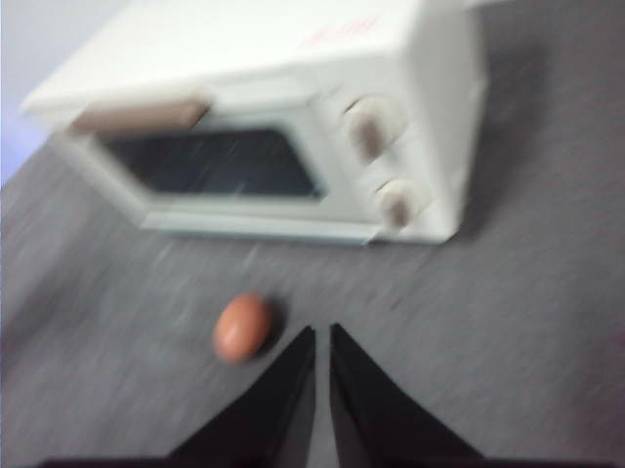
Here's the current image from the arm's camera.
> The egg at (x=241, y=328) — how far ahead of the fingertips along the approach axis?
A: 41.6 cm B: 20.4 cm
B
> The egg at (x=241, y=328): left or right of the hand?
A: right B: left
B
